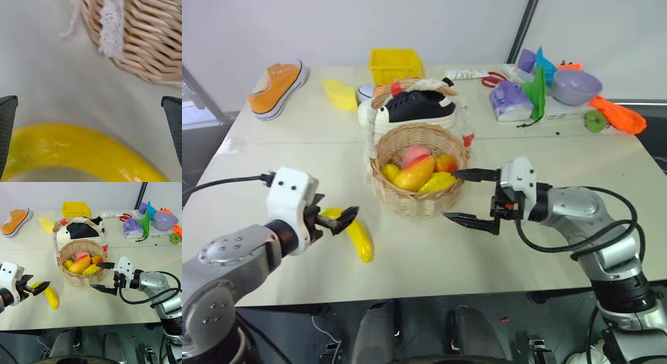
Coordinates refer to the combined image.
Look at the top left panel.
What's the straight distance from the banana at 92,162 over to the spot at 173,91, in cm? 10.6 cm
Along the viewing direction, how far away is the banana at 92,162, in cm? 14.2 cm
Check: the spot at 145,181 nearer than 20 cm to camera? yes
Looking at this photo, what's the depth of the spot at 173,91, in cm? 20.2 cm
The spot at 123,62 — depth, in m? 0.193 m
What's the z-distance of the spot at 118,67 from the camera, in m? 0.207 m
